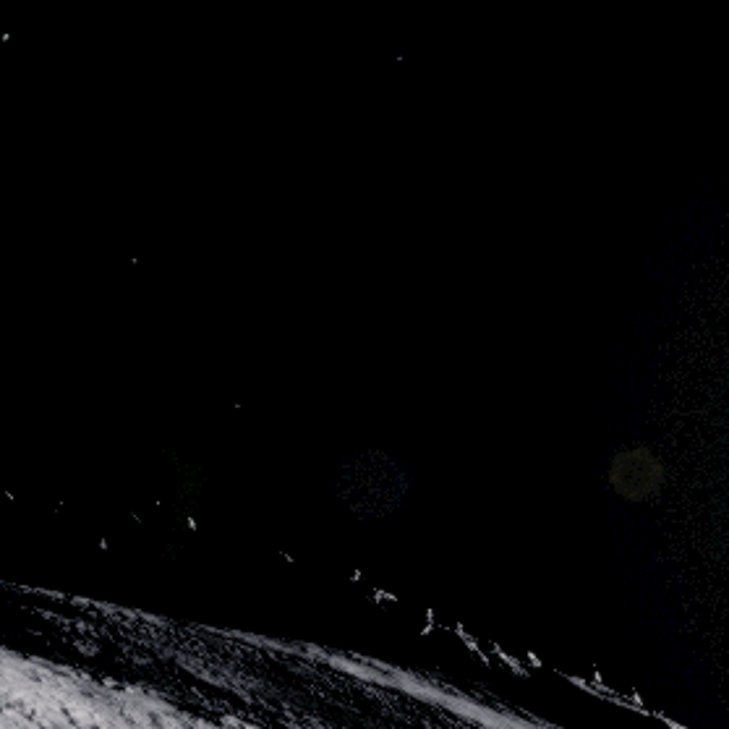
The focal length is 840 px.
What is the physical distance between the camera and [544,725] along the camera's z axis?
178ft

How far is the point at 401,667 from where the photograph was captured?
2298 inches

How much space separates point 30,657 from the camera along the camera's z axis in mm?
30584

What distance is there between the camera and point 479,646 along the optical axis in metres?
73.5

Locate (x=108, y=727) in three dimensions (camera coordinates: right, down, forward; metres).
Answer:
(-6.15, 9.34, 21.20)

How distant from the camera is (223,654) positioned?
41.2m

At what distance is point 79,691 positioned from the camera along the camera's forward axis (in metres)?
25.6

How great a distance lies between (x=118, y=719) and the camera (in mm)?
22790

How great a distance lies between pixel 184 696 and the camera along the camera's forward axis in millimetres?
31191

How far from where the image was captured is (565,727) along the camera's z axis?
5690 cm
